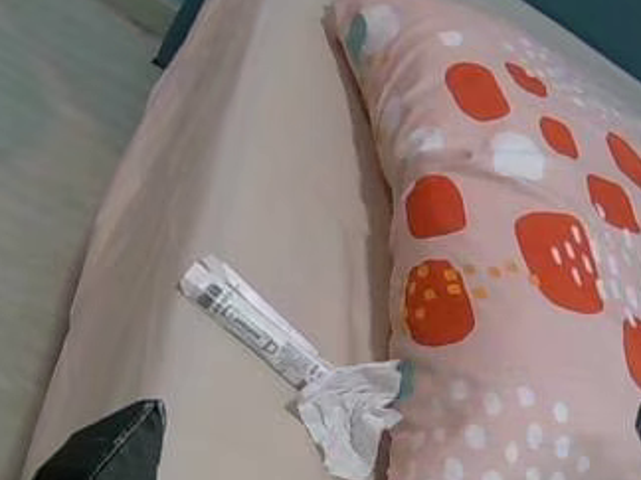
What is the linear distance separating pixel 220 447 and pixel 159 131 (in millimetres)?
450

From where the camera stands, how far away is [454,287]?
589mm

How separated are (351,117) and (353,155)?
52 millimetres

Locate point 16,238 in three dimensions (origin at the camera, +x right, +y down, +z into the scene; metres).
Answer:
(-0.391, 0.001, 1.068)

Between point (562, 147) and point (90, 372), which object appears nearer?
point (90, 372)

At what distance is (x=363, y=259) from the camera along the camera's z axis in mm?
694

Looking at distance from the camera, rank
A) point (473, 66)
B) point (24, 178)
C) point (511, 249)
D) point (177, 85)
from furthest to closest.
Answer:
point (24, 178)
point (177, 85)
point (473, 66)
point (511, 249)

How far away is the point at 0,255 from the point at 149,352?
0.574m

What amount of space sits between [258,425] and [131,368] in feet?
0.309

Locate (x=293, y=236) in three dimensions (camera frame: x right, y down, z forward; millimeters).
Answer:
(-21, -1, 669)

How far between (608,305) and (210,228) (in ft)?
0.995

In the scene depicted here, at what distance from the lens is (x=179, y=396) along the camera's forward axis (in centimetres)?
52.1

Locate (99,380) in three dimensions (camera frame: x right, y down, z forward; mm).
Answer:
(-157, 102, 579)

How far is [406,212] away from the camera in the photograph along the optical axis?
0.655m

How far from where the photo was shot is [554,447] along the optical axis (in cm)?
52.2

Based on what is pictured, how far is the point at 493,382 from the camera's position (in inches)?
21.08

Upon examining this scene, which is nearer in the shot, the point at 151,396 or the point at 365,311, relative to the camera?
the point at 151,396

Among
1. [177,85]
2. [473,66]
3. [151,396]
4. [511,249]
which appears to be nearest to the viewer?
[151,396]

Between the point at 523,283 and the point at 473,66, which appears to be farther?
the point at 473,66

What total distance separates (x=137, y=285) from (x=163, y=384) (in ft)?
0.431

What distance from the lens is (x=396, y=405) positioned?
56.8cm

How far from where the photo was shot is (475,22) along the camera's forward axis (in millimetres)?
804

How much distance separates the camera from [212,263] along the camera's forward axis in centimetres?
59.1
